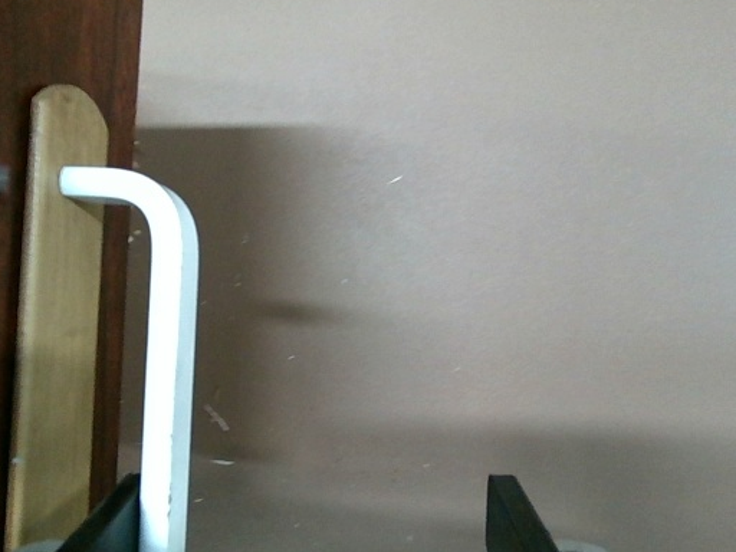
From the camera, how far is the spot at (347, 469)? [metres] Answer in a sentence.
The spot at (347, 469) lies at roughly 0.273 m from the camera.
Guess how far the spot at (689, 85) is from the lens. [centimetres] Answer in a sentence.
The depth of the spot at (689, 85) is 26.0 cm.
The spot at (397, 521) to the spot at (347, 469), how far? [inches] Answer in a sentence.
The distance from the spot at (397, 521) to the spot at (347, 469) is 1.4 in.
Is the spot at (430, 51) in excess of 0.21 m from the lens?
yes
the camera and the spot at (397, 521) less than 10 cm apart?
no
